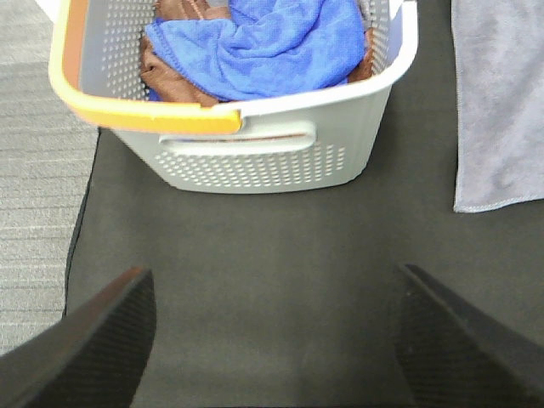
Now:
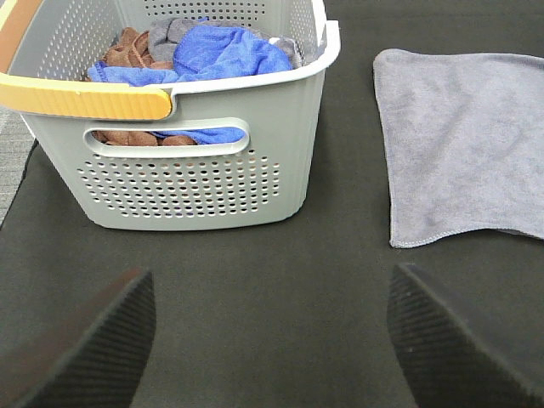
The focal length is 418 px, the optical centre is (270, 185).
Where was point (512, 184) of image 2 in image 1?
out of view
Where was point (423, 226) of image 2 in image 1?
[490, 189]
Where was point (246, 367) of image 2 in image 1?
[313, 322]
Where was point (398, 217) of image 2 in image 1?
[463, 179]
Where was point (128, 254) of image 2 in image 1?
[204, 215]
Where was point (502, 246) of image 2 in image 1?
out of view
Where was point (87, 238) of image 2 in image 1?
[167, 198]
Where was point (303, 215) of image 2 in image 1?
[365, 175]
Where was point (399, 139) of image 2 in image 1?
[474, 85]
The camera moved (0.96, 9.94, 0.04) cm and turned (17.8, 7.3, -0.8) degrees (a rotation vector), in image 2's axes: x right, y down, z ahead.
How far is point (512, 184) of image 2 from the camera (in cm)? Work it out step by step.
Match in image 1: out of view, so can't triangulate
Depth by eye ≈ 46.2 cm
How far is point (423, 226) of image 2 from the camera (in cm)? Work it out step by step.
Match in image 1: (490, 189)
Lens distortion: small
Without the rotation = (490, 189) rotated by (-17.8, -7.3, 0.8) degrees = (434, 322)
Parallax in y = 322 - 226 = 96 px
Pixels from centre = 322 - 185 = 137 px
Depth = (focal length * move down - pixels from centre * move ahead) / parallax = (418 * 9.94 - 137 * 0.04) / 96 = (4154.92 - 5.48) / 96 = 4149.44 / 96 = 43.2 cm
